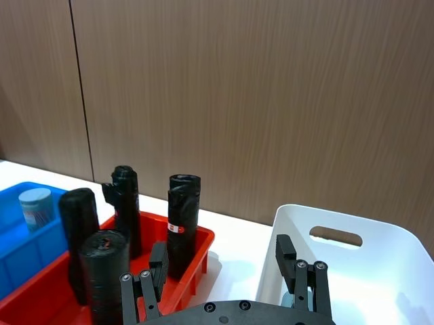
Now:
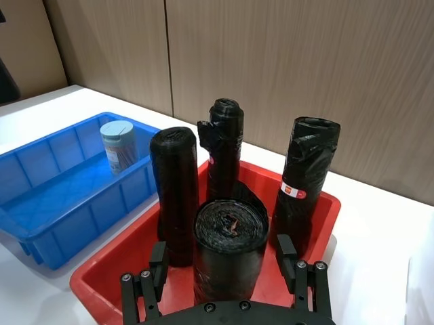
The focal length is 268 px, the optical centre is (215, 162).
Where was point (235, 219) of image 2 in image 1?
[109, 240]
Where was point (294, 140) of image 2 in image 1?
[169, 191]
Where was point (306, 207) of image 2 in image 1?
[186, 239]
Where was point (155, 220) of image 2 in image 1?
[66, 265]
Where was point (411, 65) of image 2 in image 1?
[256, 135]
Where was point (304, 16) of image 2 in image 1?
[185, 104]
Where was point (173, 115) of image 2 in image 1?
[93, 180]
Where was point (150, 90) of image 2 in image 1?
[71, 160]
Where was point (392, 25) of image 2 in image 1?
[239, 111]
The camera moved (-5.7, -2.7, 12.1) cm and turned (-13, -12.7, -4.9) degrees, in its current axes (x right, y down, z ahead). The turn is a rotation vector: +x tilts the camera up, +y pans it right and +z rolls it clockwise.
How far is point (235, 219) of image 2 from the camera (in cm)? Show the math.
Same point in image 1: (109, 240)
Lens distortion: small
Corrected for the turn = (109, 240) rotated by (13, 12.7, 4.9) degrees = (173, 168)
Shift in x = 173 - 235 = -62 px
Pixels from centre = 173 - 215 = -42 px
Depth = (focal length · move right - pixels from centre · move ahead) / shift = (268 · (-5.7) - (-42) · 12.1) / (-62) = (-1527.6 - (-508.2)) / (-62) = -1019.4 / (-62) = 16.4 cm
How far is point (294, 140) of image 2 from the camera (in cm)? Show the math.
Same point in image 1: (169, 191)
Lens distortion: small
Corrected for the turn = (169, 191) rotated by (13, 12.7, 4.9) degrees = (229, 128)
Shift in x = 229 - 294 = -65 px
Pixels from centre = 229 - 215 = 14 px
Depth = (focal length · move right - pixels from centre · move ahead) / shift = (268 · (-5.7) - 14 · 12.1) / (-65) = (-1527.6 - 169.4) / (-65) = -1697 / (-65) = 26.1 cm
